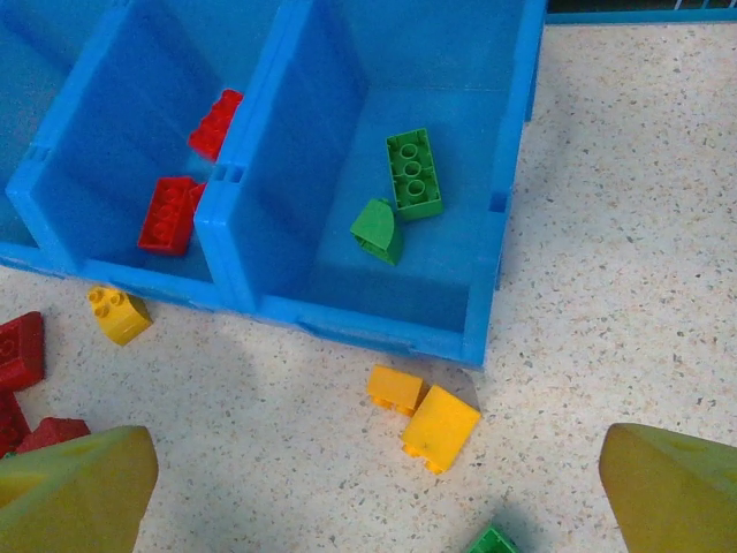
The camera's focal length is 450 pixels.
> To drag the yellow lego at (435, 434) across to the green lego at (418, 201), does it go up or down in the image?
up
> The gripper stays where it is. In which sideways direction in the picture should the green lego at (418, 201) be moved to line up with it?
left
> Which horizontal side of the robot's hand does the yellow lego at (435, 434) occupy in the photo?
right
